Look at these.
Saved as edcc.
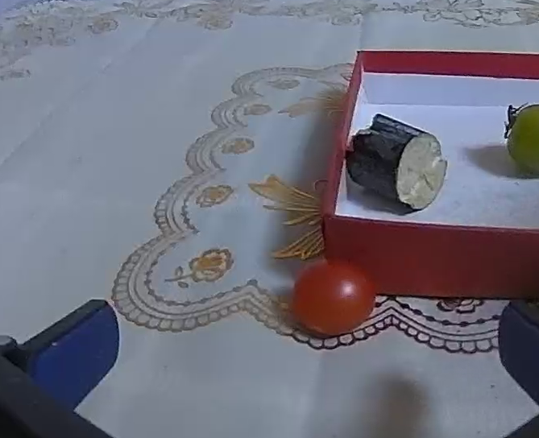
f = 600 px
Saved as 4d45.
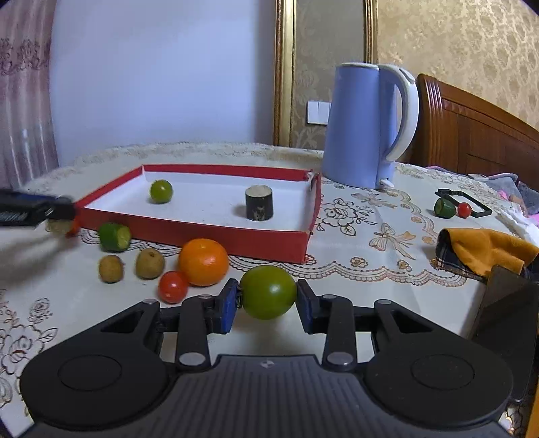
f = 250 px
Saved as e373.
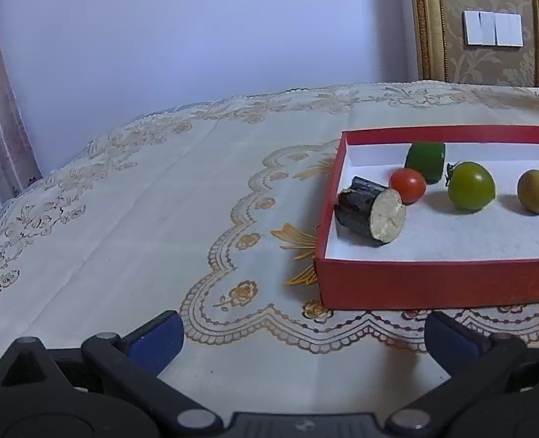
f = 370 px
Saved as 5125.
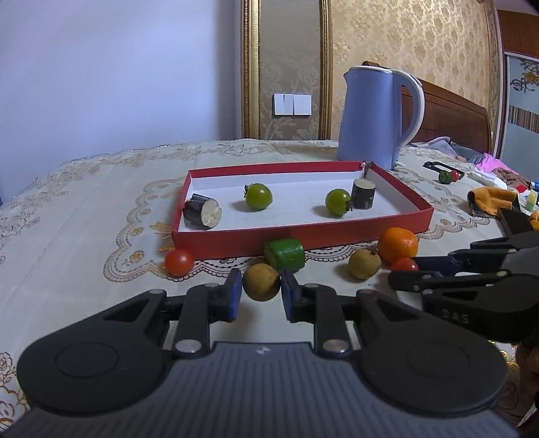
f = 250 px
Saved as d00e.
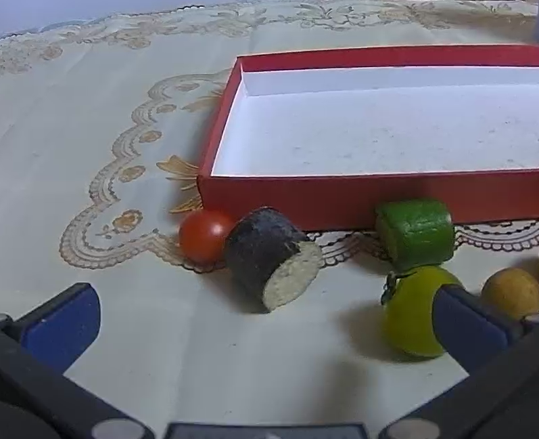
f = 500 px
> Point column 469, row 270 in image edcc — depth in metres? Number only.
0.204
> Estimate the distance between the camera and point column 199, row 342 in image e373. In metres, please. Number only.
0.185
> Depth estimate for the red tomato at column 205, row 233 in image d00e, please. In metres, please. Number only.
0.235
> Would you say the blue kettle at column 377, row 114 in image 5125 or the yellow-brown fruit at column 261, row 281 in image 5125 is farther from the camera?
blue kettle
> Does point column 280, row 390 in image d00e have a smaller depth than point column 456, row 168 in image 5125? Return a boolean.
True
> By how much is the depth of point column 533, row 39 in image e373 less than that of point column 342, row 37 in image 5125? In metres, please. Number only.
0.248
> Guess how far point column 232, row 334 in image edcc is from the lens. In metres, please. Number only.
0.207
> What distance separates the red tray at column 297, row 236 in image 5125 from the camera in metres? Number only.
0.245
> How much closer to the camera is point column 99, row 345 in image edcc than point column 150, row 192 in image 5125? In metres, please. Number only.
0.268
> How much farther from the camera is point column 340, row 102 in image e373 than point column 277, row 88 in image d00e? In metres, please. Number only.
0.140
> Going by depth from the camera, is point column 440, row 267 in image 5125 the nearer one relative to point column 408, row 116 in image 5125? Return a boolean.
True
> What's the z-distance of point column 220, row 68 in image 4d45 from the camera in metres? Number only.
0.904
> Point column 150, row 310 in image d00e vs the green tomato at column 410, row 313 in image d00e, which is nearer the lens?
green tomato at column 410, row 313 in image d00e
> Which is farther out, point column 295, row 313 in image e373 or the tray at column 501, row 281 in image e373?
point column 295, row 313 in image e373
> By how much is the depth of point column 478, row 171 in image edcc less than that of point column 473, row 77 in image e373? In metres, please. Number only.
0.494
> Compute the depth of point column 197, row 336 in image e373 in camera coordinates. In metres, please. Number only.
0.188
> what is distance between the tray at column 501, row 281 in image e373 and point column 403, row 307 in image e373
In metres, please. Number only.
0.052
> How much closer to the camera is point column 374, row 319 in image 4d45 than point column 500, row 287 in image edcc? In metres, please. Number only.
0.123
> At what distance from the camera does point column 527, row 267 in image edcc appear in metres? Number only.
0.198
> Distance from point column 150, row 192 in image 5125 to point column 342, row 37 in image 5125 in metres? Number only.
1.131
